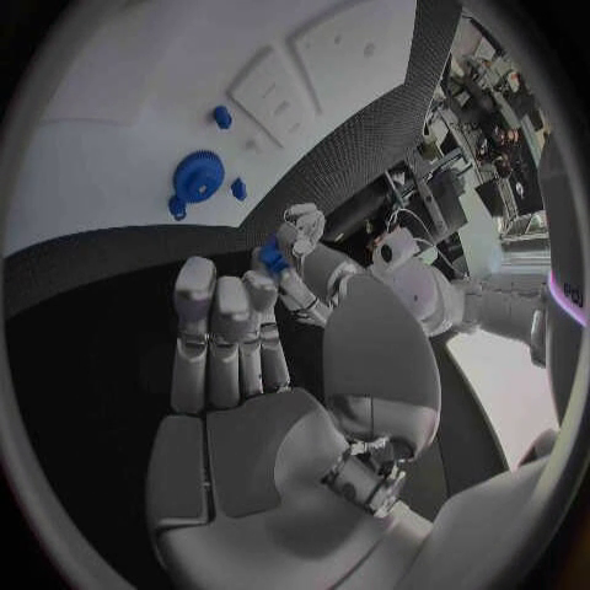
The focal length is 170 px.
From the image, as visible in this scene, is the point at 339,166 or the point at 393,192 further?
the point at 393,192

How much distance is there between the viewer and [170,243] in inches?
9.14

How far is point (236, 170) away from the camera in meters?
0.193

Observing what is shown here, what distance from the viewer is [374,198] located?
1128 mm

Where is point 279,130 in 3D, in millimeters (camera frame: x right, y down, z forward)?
(-12, -159, 163)

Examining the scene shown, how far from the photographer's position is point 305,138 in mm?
203

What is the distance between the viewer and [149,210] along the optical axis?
14.7cm

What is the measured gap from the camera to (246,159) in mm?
186

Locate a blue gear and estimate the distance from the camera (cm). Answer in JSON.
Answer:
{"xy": [196, 178], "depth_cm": 14.3}

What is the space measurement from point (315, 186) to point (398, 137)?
10.48 inches

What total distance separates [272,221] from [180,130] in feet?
1.080

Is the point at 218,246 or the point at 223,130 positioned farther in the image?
the point at 218,246

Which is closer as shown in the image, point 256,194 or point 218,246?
point 256,194

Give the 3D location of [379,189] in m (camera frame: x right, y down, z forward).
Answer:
(0.693, -0.650, 1.075)

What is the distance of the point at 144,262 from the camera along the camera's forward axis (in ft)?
0.704

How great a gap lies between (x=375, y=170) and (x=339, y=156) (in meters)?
0.264

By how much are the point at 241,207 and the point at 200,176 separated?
0.139m

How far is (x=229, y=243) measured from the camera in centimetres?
38.5
